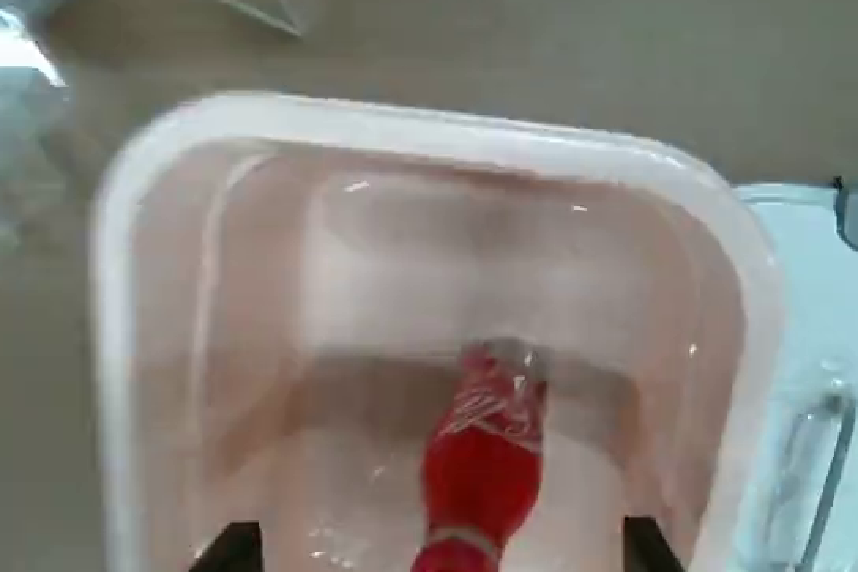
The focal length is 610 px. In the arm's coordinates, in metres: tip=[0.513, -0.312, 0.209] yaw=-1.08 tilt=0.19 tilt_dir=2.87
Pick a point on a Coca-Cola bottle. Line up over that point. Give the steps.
Coca-Cola bottle: at (481, 475)
Going straight down, the gripper lands at: (513, 318)
Offset right in the image ≈ -0.002 m
Offset up in the image ≈ -0.032 m
Image right, in the arm's axes = (cos(yaw), sin(yaw)) = (cos(-1.08), sin(-1.08)) = (0.471, -0.882)
Image up, in the arm's axes = (-sin(yaw), cos(yaw)) = (0.882, 0.471)
Move = offset right × image right + offset up × image up = -0.002 × (0.471, -0.882) + (-0.032) × (0.882, 0.471) = (-0.029, -0.013) m
Goal = tip + move = (0.513, -0.312) + (-0.029, -0.013) = (0.484, -0.325) m
Length of the move = √((-0.029)² + (-0.013)²) = 0.032 m
Lined up already (within 0.02 m)? 0.032 ≥ 0.02, so no
